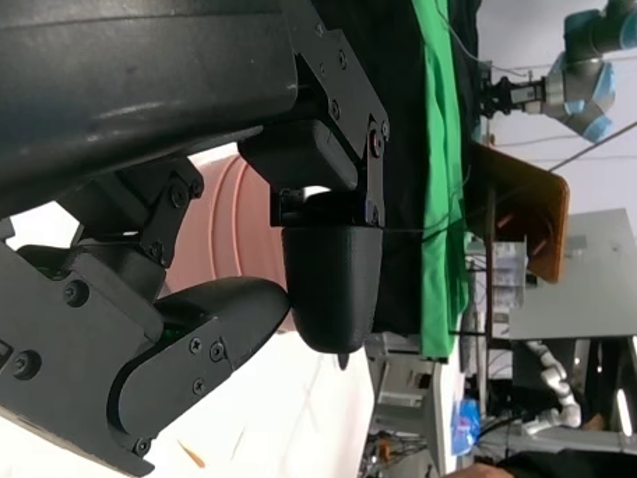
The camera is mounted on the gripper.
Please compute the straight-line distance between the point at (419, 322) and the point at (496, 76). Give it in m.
0.87 m.

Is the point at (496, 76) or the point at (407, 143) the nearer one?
The point at (407, 143).

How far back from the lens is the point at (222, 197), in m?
0.33 m.

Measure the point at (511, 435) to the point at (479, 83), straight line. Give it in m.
1.89 m.

